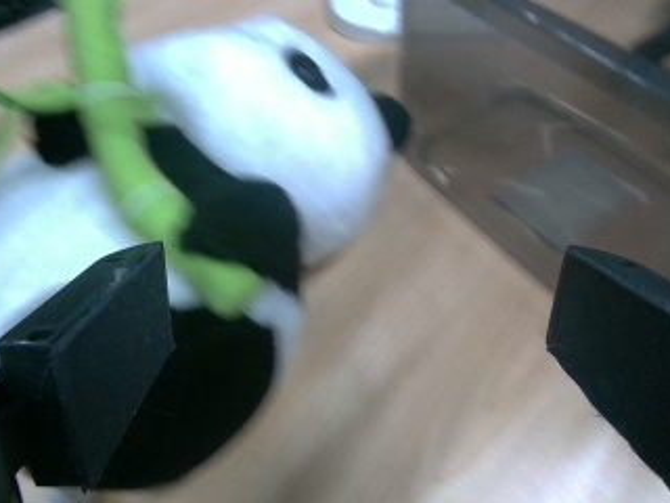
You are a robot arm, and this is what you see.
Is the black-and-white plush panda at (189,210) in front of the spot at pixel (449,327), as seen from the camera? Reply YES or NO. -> YES.
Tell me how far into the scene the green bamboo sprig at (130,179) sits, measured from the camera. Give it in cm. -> 14.4
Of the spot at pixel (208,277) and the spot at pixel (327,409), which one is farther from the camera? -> spot at pixel (327,409)
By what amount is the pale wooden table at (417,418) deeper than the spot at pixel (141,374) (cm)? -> 12.4
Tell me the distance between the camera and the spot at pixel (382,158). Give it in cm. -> 20.9
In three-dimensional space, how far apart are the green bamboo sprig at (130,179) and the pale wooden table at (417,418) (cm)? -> 15.3
